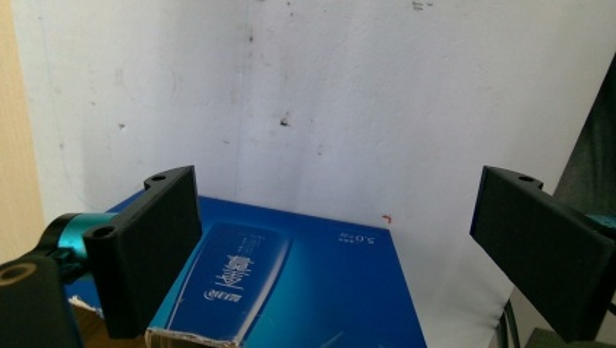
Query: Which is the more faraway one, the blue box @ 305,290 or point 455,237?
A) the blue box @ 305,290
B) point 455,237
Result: B) point 455,237
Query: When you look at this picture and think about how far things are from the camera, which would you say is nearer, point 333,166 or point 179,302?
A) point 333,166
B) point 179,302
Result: B) point 179,302
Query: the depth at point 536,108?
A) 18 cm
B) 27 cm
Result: B) 27 cm
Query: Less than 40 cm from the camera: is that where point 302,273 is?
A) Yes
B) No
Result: A) Yes
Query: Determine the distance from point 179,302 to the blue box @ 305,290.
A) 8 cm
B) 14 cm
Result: A) 8 cm
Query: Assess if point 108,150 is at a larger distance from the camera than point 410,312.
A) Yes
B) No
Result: A) Yes
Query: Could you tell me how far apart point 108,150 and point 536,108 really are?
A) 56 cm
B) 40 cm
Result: B) 40 cm
